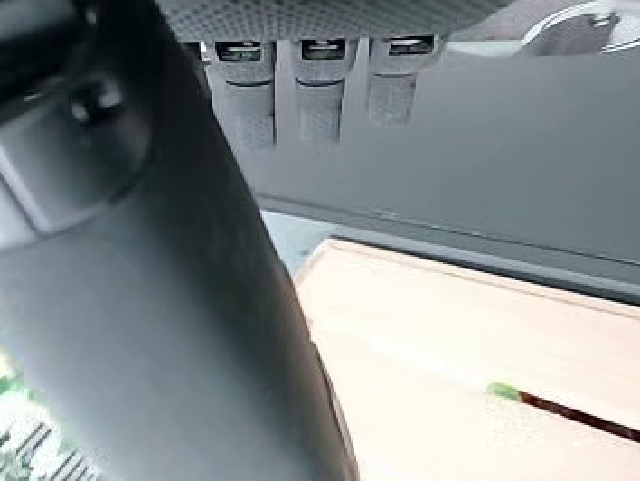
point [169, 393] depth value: 2.8 inches
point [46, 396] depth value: 2.8 inches
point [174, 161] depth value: 2.4 inches
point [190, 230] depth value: 2.5 inches
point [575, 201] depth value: 14.7 inches
